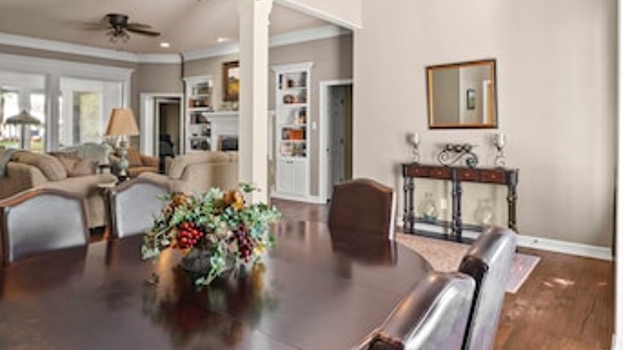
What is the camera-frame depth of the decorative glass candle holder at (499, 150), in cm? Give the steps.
Edges: (498, 132), (498, 167)
Physical size parallel to the image plane ≈ 36.6 cm
Apparent size = 167 - 132 = 35 px
Focal length ≈ 440 px
Depth = focal length · physical size / apparent size = 440 · 36.6 / 35 = 460.1 cm
